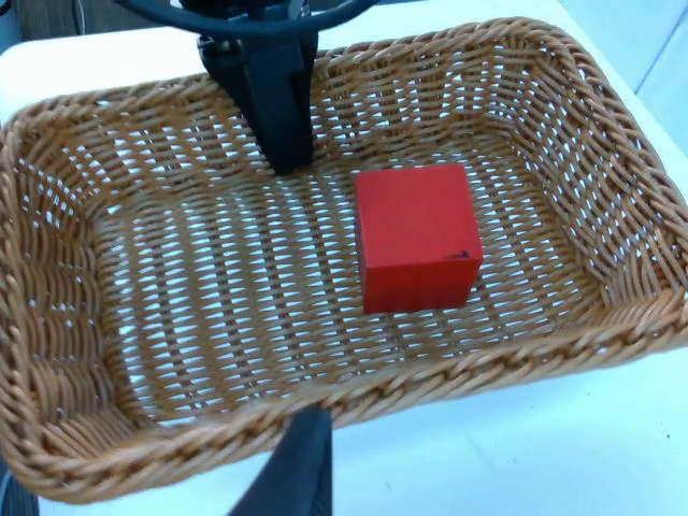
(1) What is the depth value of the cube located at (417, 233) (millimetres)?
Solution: 301mm.
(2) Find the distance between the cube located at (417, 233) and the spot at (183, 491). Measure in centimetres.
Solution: 28.2cm.
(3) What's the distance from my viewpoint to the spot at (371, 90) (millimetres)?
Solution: 361mm.
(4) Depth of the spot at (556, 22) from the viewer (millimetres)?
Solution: 828mm.
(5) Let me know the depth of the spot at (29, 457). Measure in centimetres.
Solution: 23.3cm.
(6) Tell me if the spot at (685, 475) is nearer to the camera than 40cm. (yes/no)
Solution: No.
